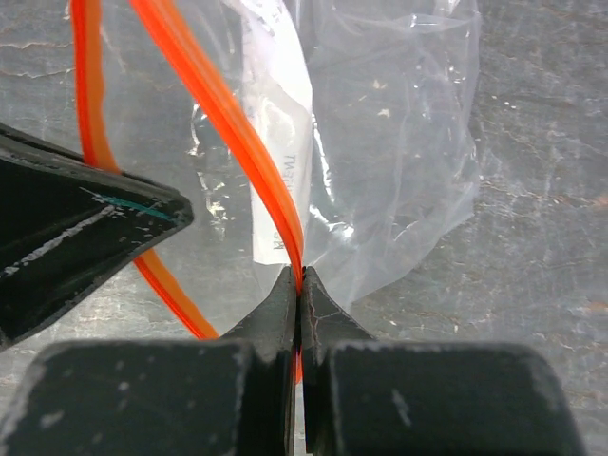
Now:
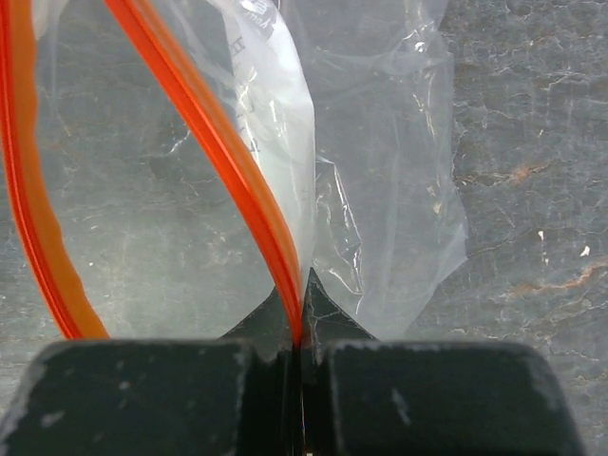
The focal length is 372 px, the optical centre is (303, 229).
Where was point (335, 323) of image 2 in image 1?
on the gripper
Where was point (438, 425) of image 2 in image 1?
on the gripper
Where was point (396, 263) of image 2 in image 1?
[493, 263]
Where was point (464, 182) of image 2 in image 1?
[555, 201]
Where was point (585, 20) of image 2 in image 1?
out of view
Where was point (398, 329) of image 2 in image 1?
[488, 324]
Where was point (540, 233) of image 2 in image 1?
out of view
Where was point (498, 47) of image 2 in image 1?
[593, 93]
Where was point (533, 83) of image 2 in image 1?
out of view
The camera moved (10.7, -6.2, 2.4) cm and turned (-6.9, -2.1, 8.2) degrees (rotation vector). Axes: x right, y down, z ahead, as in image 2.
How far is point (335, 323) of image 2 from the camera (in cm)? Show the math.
In image 1: it moves with the camera, so can't triangulate
Depth by eye ≈ 9.0 cm
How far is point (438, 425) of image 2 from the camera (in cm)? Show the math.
In image 1: it moves with the camera, so can't triangulate
Depth by eye ≈ 3.0 cm
